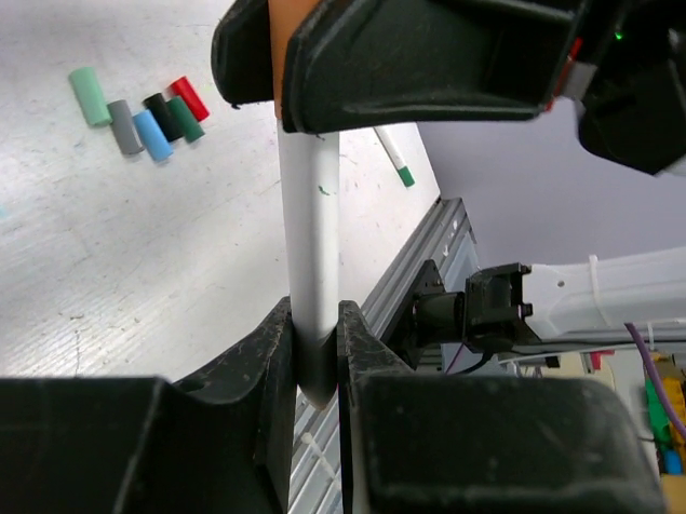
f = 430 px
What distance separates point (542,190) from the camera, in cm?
Approx. 68 cm
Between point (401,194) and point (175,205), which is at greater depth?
Point (401,194)
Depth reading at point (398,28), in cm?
Approx. 8 cm
